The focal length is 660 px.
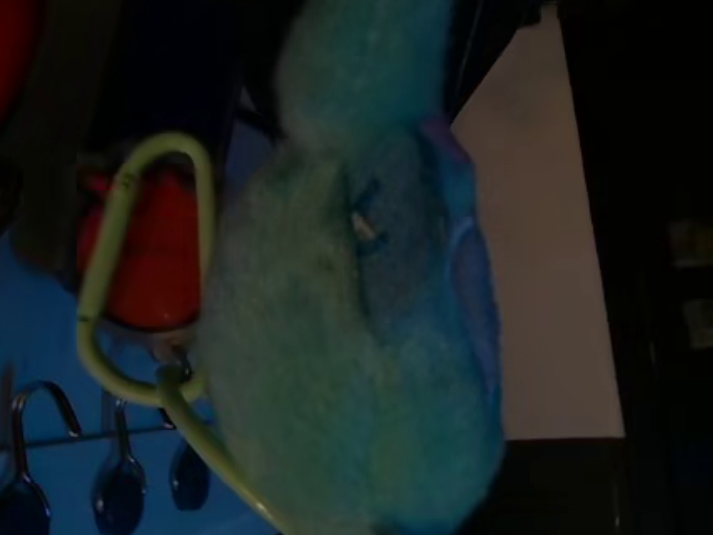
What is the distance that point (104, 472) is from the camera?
0.188 m

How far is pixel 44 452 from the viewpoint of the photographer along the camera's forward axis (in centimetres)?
16.2

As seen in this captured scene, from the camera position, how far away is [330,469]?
7.0 centimetres

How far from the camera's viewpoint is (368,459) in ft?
0.225

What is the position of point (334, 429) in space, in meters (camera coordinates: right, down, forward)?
(-0.002, 0.017, 0.069)

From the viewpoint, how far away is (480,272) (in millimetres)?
74

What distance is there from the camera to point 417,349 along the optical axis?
6.7cm

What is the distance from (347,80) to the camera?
6.6cm

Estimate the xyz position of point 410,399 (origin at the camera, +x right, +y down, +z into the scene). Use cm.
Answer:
(0.5, 1.3, 6.7)

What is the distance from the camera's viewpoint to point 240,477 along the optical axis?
77 mm

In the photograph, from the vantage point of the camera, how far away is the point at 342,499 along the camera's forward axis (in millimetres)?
70

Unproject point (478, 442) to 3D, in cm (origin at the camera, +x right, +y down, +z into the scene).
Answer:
(1.2, 1.7, 6.7)
